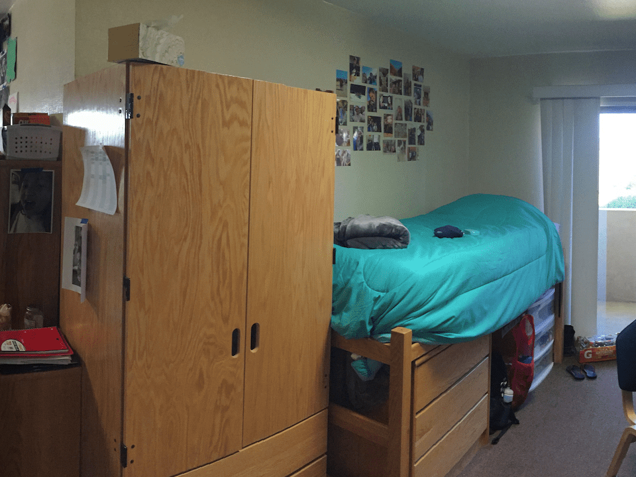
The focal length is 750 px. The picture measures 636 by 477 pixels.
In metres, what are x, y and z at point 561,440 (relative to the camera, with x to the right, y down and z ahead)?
(1.27, 1.06, 4.09)

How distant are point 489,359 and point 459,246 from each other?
0.66 m

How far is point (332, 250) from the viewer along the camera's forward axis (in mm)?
3014

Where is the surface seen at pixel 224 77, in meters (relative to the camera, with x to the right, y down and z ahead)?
(-0.31, -0.53, 2.48)

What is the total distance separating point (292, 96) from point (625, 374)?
6.03 feet

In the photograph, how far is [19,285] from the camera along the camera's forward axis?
301cm

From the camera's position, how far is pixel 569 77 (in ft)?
19.2

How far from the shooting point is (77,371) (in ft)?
8.81

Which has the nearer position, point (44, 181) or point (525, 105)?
point (44, 181)

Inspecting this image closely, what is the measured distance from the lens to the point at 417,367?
3.04m

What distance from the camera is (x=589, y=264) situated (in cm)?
593

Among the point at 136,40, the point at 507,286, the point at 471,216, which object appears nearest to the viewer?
the point at 136,40

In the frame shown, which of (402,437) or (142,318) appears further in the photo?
(402,437)

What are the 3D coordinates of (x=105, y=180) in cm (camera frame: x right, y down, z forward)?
(-69, -19, 239)

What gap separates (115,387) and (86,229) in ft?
1.85

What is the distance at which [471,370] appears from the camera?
3.72 m

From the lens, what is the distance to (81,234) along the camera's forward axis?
2.60m

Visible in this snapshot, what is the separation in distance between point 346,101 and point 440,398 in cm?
190

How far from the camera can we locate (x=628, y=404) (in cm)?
335

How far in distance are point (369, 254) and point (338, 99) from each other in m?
1.42

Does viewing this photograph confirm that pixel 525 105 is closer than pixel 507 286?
No

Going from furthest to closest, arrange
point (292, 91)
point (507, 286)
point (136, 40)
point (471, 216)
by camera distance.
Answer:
point (471, 216) > point (507, 286) > point (292, 91) > point (136, 40)

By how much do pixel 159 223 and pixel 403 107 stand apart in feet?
9.98
